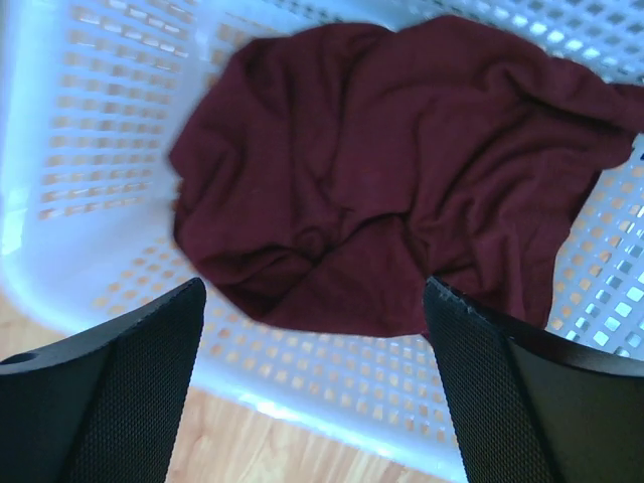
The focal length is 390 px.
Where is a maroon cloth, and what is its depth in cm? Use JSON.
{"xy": [356, 161], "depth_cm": 24.0}
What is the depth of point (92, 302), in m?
0.221
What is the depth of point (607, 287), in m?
0.235
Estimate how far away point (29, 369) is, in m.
0.068
